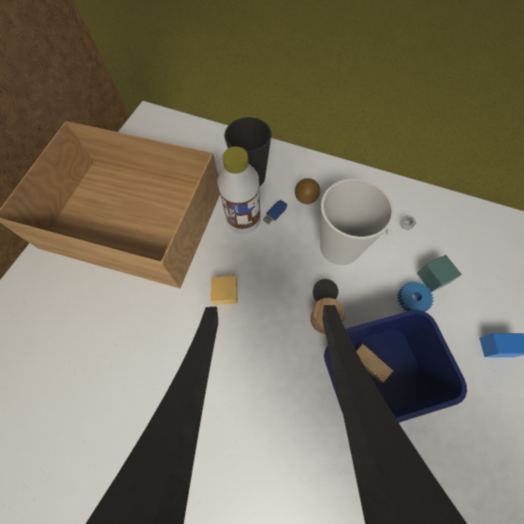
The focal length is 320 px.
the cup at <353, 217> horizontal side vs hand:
right
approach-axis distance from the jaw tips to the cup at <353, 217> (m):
0.283
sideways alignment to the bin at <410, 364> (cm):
right by 18.0
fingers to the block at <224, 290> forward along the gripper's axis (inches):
8.4
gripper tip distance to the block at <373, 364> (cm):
26.2
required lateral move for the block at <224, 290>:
left
